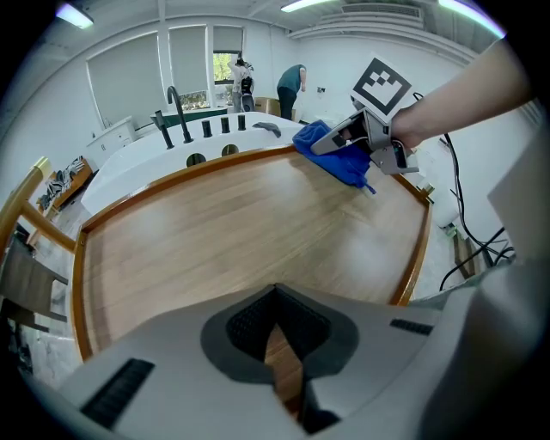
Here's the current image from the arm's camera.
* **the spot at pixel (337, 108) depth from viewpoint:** 2.43 meters
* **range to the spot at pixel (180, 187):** 0.16 meters
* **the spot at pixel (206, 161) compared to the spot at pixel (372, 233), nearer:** the spot at pixel (372, 233)
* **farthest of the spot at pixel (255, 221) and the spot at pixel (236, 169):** the spot at pixel (236, 169)
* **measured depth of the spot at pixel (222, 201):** 0.16 meters
